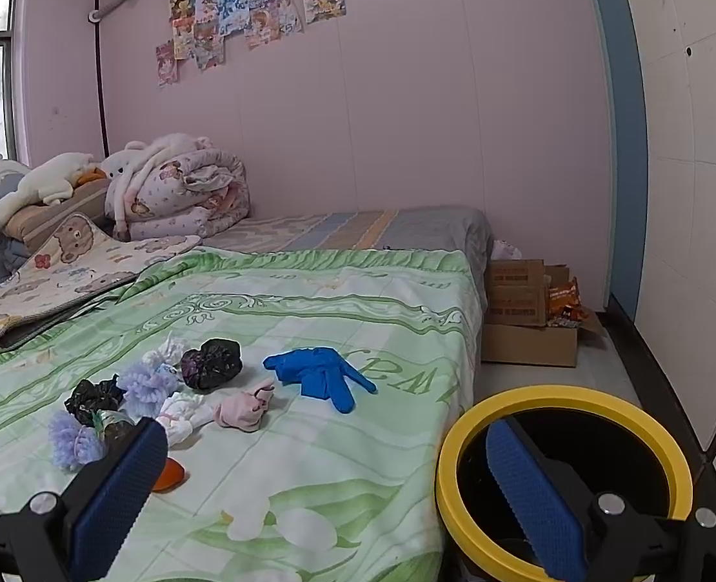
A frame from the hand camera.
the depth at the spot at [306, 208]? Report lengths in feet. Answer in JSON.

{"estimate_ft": 6.6}

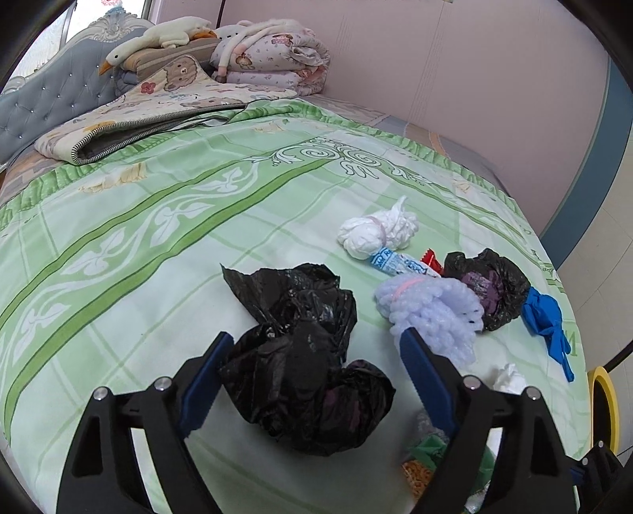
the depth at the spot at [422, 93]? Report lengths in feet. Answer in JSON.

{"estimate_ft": 3.6}

